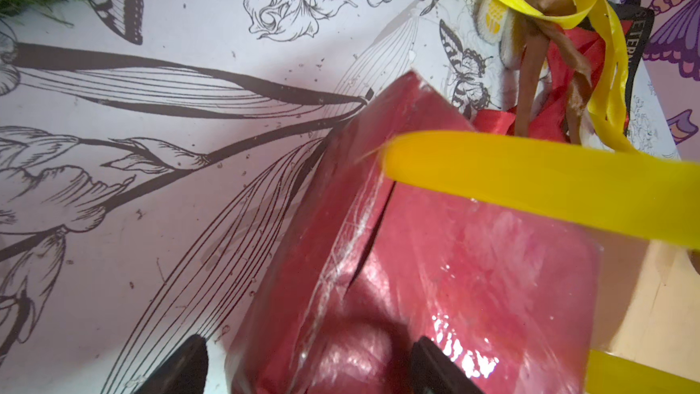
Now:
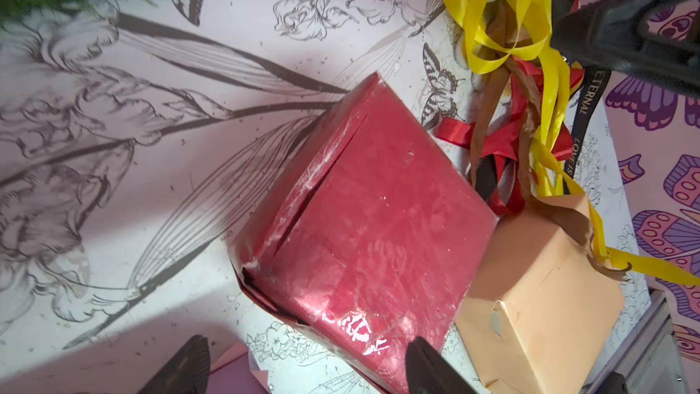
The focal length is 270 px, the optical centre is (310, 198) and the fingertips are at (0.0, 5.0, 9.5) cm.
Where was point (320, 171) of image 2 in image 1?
[354, 251]
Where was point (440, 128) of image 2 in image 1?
[475, 123]
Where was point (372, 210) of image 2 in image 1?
[432, 288]
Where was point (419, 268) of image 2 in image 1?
[514, 358]
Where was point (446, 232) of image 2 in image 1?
[541, 290]
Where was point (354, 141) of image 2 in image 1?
[397, 192]
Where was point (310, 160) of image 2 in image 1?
[335, 233]
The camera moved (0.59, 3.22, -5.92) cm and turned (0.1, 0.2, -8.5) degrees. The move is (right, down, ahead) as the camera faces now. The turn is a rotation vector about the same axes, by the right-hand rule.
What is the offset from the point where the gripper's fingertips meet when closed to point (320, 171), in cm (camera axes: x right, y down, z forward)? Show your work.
Match in image 1: (354, 251)
Lens distortion: small
Without the rotation = (354, 251) rotated by (-0.1, -0.2, 8.5) degrees = (345, 257)
Parallax in y = 257 - 171 = 86 px
Pixels from centre = 257 - 198 = 59 px
Depth = (focal length * move down - pixels from centre * move ahead) / parallax = (270 * 3.22 - 59 * (-5.92)) / 86 = (869.4 - (-349.28)) / 86 = 1218.68 / 86 = 14.2 cm
Right of the camera = (x - centre x) * depth / focal length = (320 - 310) * 14.2 / 270 = 0.5 cm
Down from the camera = (y - centre y) * depth / focal length = (171 - 198) * 14.2 / 270 = -1.4 cm
Offset = (right, down, depth) - fingertips = (0.5, -1.4, 14.2) - (0.0, 5.0, 9.5) = (0.5, -6.4, 4.7) cm
Is that point where the fingertips would close? no
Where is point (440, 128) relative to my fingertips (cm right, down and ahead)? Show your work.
Match in image 1: (475, 123)
Lens distortion: small
Without the rotation = (475, 123) rotated by (-0.1, -0.2, 8.5) degrees = (483, 149)
Parallax in x = 483 - 440 = 43 px
Pixels from centre = 483 - 310 = 173 px
Depth = (focal length * move right - pixels from centre * move ahead) / parallax = (270 * 0.59 - 173 * (-5.92)) / 43 = (159.3 - (-1024.16)) / 43 = 1183.46 / 43 = 27.5 cm
Right of the camera ~ 13.3 cm
Down from the camera ~ -6.7 cm
Offset = (right, down, depth) - fingertips = (13.3, -6.7, 27.5) - (0.0, 5.0, 9.5) = (13.3, -11.7, 18.0) cm
Is that point where the fingertips would close? no
